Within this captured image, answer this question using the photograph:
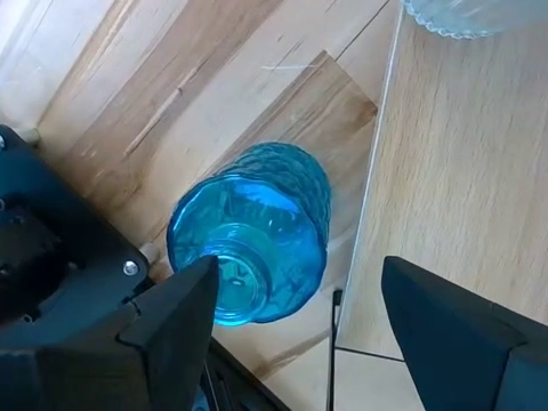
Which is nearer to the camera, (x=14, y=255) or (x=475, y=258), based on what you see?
(x=475, y=258)

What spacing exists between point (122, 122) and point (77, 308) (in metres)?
0.125

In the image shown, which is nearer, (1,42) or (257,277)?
(257,277)

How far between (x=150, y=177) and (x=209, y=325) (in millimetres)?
159

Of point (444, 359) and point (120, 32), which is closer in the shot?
point (444, 359)

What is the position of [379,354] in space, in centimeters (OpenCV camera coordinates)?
(5.5, 7.8, 19.3)

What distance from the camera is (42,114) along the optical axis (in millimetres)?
230

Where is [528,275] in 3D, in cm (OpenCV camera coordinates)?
(11.5, 3.2, 16.6)

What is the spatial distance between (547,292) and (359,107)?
0.410 feet

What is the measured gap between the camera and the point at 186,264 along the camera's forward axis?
0.433ft

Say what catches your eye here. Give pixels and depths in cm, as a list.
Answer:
- table (178, 79): 20.9 cm
- blue vase (251, 247): 11.9 cm

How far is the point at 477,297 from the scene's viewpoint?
77 mm

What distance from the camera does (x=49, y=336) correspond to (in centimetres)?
25.0

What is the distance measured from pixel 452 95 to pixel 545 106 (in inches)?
1.38

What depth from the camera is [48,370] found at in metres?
0.034

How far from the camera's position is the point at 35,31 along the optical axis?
21.4 centimetres

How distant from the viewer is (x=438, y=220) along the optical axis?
16.5 cm

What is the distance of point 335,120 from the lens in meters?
0.201
